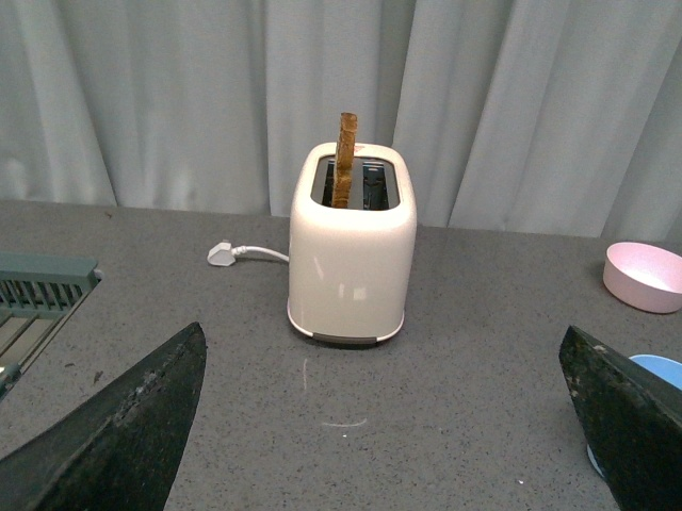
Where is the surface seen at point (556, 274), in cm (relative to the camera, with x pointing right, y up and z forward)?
(32.1, -1.8, 62.9)

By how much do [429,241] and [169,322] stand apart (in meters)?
0.406

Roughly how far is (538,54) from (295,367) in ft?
1.681

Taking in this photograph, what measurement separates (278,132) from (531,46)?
0.371 metres

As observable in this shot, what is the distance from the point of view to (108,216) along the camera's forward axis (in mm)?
707

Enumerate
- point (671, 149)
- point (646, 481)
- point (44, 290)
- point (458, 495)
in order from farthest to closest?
point (671, 149) → point (44, 290) → point (458, 495) → point (646, 481)

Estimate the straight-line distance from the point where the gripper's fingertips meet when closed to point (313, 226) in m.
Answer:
0.305

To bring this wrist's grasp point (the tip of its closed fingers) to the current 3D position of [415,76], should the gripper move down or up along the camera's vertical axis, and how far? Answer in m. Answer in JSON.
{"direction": "up", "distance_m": 0.276}

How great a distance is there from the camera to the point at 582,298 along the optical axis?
58.2 centimetres

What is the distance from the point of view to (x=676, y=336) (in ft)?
1.727

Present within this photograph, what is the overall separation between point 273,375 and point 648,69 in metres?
0.639

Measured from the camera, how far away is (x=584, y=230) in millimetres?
721

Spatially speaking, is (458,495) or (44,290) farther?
(44,290)

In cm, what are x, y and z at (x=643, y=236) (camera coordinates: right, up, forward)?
(52.5, 4.3, 73.1)

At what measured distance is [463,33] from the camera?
0.569 metres

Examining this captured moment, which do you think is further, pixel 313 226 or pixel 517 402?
pixel 517 402

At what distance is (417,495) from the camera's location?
1.143ft

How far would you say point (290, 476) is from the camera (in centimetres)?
35.5

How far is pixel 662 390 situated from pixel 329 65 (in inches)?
23.64

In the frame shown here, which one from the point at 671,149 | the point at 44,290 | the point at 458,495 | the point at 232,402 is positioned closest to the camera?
the point at 458,495

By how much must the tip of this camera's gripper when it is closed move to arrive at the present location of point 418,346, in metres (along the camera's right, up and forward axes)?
(0.079, -0.079, 0.387)

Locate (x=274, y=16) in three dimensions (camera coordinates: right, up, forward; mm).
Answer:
(-88, 327, 562)

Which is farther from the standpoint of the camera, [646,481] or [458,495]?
[458,495]

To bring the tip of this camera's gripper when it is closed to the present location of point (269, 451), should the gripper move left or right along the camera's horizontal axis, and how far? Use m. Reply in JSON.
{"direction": "left", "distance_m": 0.073}

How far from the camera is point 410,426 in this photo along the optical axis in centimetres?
40.1

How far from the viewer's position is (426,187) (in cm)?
69.3

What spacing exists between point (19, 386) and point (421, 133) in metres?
0.582
